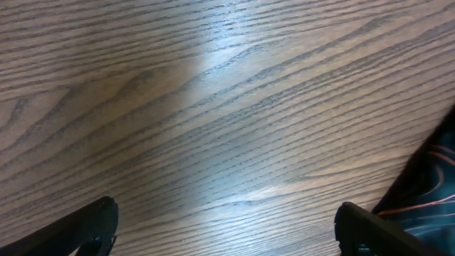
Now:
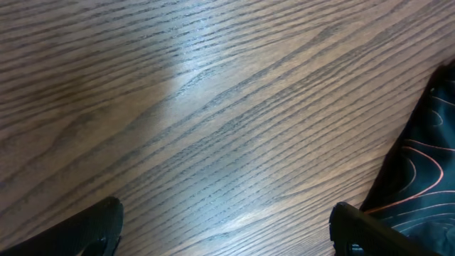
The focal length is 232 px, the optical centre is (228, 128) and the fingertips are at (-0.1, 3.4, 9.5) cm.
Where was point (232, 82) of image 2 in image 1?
[277, 60]
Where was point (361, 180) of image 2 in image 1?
[385, 175]
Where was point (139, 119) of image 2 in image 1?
[190, 82]
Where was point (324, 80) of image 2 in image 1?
[364, 70]
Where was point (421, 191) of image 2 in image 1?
[443, 198]
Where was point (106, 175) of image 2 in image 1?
[156, 128]
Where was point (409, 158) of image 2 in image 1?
[436, 164]
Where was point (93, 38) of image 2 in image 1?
[163, 5]
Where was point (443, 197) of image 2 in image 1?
out of view
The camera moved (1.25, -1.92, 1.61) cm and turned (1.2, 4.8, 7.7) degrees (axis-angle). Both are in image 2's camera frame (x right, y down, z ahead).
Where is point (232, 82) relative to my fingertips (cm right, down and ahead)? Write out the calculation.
Match in image 1: (277, 60)
Lens distortion: small
With the camera's turn undone = (277, 60) rotated by (-1.2, -4.8, -7.7) degrees = (248, 61)
Disparity in y = 61 - 82 = -21 px
Pixels from centre = 61 - 128 = -67 px
Depth = (focal length × move down - pixels from centre × move ahead) / disparity = (232 × (-1.92) - (-67) × 1.61) / (-21) = (-445.44 - (-107.87)) / (-21) = -337.57 / (-21) = 16.1 cm
Right of the camera = (x - centre x) × depth / focal length = (232 - 228) × 16.1 / 232 = 0.3 cm
Down from the camera = (y - centre y) × depth / focal length = (82 - 128) × 16.1 / 232 = -3.2 cm
From the fingertips = (right, down, depth) - fingertips = (0.3, -3.2, 16.1) - (-0.1, 3.4, 9.5) = (0.4, -6.6, 6.6) cm
If I closed now, would that point be between the fingertips? no
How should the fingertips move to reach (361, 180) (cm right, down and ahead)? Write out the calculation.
Match in image 1: (385, 175)
Lens distortion: small
With the camera's turn undone = (385, 175) rotated by (-1.2, -4.8, -7.7) degrees = (363, 158)
Disparity in y = 158 - 180 = -22 px
Pixels from centre = 158 - 128 = 30 px
Depth = (focal length × move down - pixels from centre × move ahead) / disparity = (232 × (-1.92) - 30 × 1.61) / (-22) = (-445.44 - 48.3) / (-22) = -493.74 / (-22) = 22.4 cm
Right of the camera ≈ 13.0 cm
Down from the camera ≈ 5.1 cm
From the fingertips = (right, down, depth) - fingertips = (13.0, 5.1, 22.4) - (-0.1, 3.4, 9.5) = (13.1, 1.7, 12.9) cm
If I closed now, would that point be between the fingertips? no
